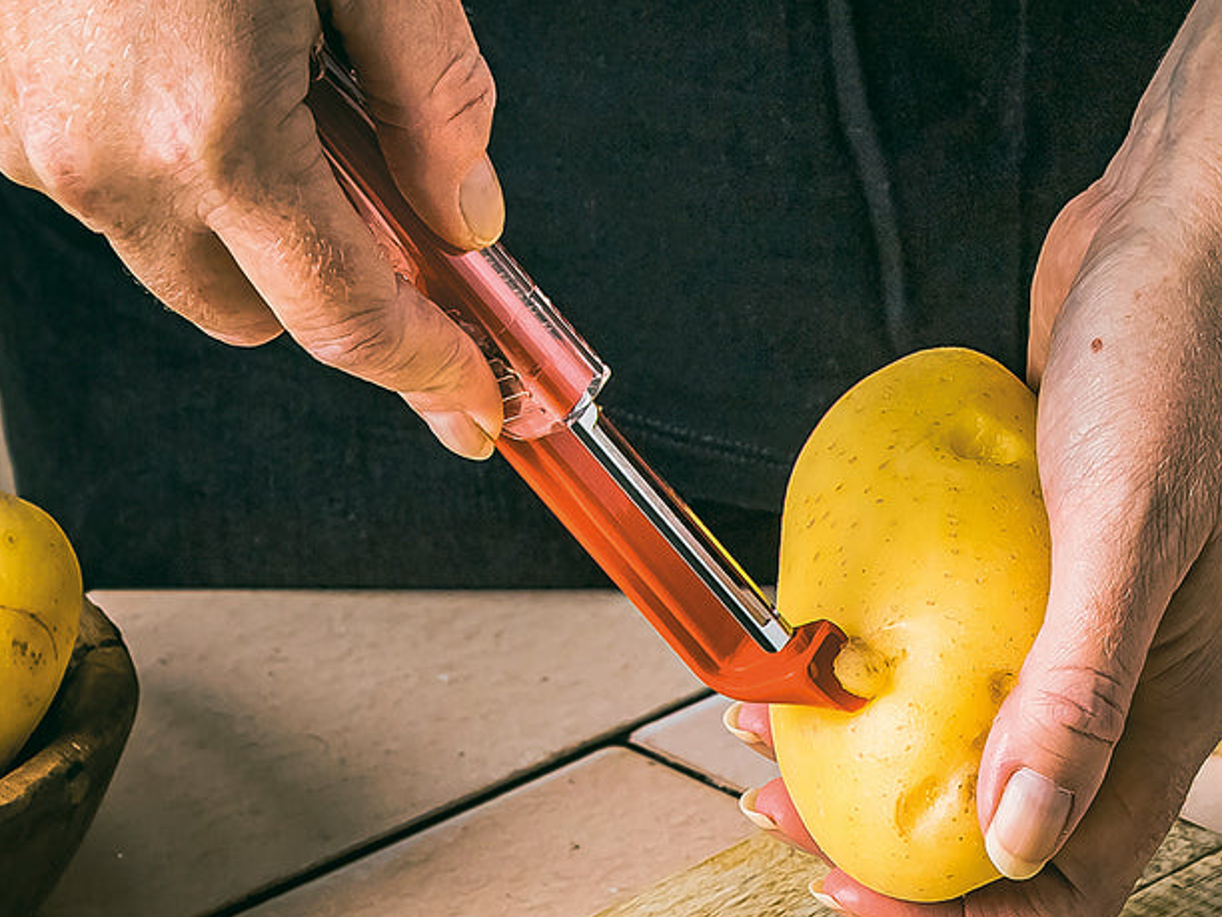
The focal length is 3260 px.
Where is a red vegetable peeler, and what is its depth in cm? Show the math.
Location: (584, 442)
Opposite edges: (314, 80), (803, 704)
Span in pixels = √((803 − 314)² + (704 − 80)²) = 793 px
True span ≈ 14.2 cm
Depth = focal length × true span ÷ span in pixels = 3260 × 14.2 ÷ 793 = 58.4 cm
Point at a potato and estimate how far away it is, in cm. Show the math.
Location: (913, 612)
Opposite edges: (889, 894), (941, 348)
Span in pixels = √((941 − 889)² + (894 − 348)²) = 548 px
True span ≈ 10.0 cm
Depth = focal length × true span ÷ span in pixels = 3260 × 10.0 ÷ 548 = 59.5 cm
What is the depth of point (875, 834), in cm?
58.7
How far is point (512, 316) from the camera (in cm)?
57.9
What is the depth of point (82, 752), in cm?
63.0
